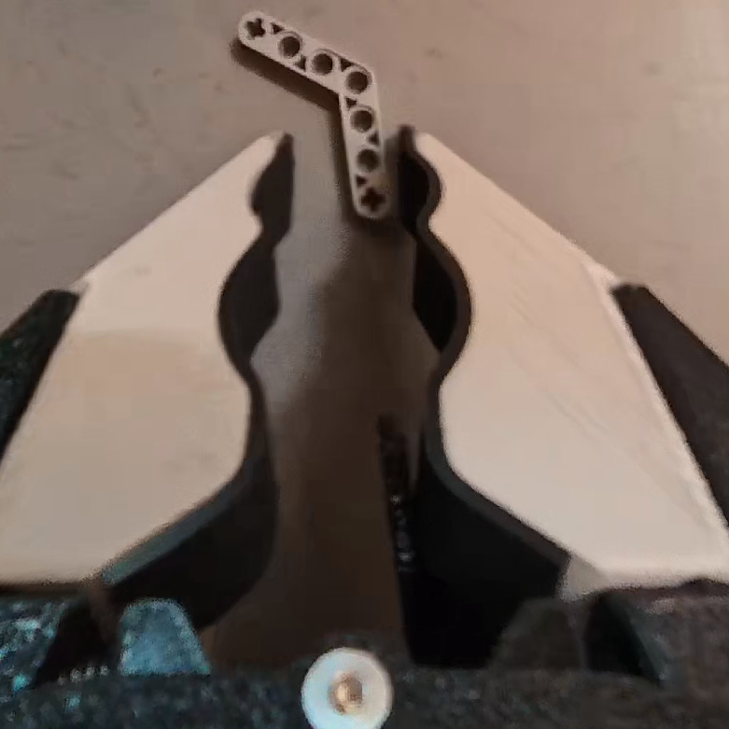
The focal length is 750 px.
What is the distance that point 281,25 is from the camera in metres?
0.14

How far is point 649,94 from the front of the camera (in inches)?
5.56

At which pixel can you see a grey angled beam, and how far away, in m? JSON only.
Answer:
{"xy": [348, 105], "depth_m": 0.149}

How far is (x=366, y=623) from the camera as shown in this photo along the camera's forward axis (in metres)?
0.16

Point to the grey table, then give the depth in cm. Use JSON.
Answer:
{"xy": [673, 94], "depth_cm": 14.0}

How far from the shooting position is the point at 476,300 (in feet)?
0.30
